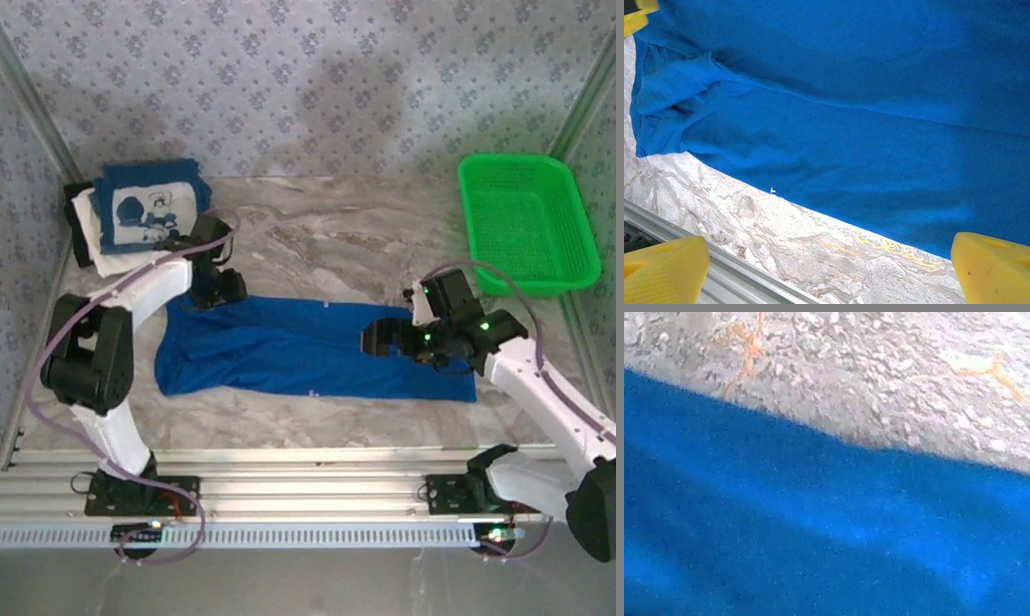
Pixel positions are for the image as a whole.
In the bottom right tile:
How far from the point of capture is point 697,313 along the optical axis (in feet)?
0.419

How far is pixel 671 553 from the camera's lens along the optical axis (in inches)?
4.88

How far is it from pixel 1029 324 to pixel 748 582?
0.098 m

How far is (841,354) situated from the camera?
140 mm

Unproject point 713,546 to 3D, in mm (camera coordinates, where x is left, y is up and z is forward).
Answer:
(26, -19, 129)

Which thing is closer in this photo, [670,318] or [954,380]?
[670,318]

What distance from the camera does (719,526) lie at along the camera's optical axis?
0.424ft

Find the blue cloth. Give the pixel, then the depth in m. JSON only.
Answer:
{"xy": [724, 543], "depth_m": 0.130}

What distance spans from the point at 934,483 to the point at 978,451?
17 millimetres

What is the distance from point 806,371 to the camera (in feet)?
0.452

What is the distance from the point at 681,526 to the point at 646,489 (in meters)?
0.012

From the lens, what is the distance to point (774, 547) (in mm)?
135

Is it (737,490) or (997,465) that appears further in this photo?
(997,465)

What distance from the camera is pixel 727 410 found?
5.11 inches

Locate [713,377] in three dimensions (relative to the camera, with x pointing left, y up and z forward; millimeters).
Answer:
(27, 20, 131)

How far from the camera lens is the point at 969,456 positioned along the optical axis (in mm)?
155

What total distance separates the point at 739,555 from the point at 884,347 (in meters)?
0.062
